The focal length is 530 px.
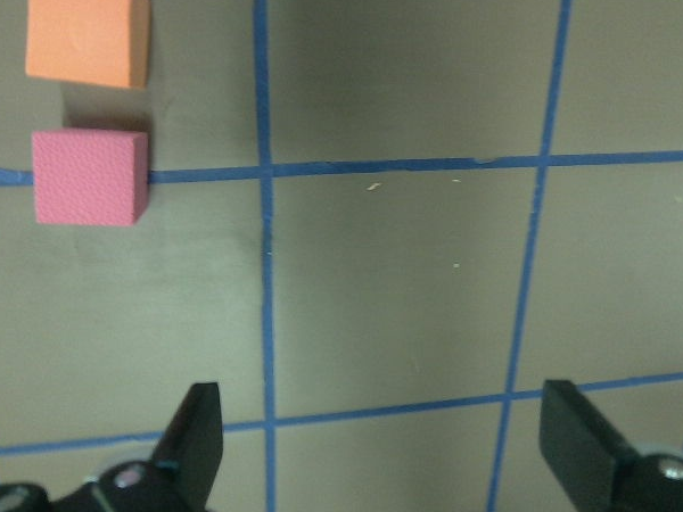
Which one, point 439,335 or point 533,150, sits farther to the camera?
point 439,335

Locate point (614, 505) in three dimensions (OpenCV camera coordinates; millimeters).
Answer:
(43, 39, 83)

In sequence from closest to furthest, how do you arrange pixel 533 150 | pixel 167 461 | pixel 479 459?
pixel 167 461
pixel 533 150
pixel 479 459

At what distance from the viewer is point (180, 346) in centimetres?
38.6

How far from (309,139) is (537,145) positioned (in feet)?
0.551

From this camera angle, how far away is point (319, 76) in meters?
0.348

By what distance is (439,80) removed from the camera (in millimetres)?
362

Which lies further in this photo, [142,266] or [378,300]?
[378,300]

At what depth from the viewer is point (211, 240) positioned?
36.7 cm

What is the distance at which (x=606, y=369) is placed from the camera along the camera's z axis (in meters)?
0.459

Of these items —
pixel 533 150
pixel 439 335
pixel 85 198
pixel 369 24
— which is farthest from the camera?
pixel 439 335

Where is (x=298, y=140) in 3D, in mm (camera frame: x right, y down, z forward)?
(-29, -78, 357)

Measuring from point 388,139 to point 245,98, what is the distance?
0.328ft

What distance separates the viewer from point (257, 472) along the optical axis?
0.427 m

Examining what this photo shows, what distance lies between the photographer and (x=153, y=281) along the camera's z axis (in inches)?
14.52

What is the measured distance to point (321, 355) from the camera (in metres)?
0.407

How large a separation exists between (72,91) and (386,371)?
0.294m

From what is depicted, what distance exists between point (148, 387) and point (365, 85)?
0.872 feet

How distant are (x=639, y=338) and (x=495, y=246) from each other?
0.166m

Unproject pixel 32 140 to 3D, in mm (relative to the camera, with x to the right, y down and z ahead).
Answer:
(-175, -65, 301)

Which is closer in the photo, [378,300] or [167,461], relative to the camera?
[167,461]

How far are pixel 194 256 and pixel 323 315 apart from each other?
10.3cm

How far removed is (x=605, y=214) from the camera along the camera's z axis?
1.360ft
